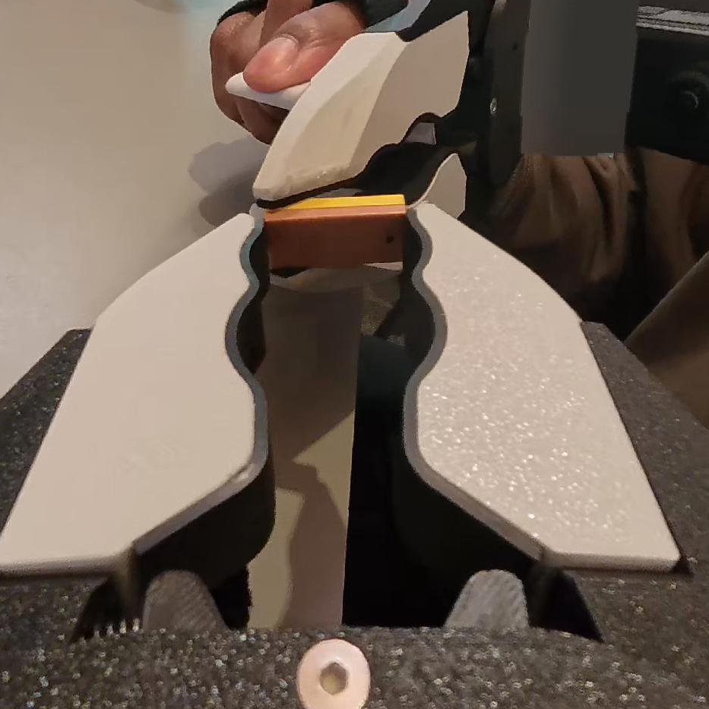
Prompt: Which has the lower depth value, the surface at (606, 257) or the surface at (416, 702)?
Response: The surface at (416, 702).

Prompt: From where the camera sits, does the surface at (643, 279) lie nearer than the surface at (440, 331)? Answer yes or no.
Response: No.

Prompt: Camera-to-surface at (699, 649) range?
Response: 6.1 cm.

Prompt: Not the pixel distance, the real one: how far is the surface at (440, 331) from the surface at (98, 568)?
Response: 5.4 cm.

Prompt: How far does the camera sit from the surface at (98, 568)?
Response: 6.5 cm.

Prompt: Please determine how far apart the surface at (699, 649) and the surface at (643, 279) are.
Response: 37.3 cm.

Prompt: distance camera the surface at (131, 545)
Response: 6.7 cm.

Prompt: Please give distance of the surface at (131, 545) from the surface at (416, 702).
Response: 3.2 cm.

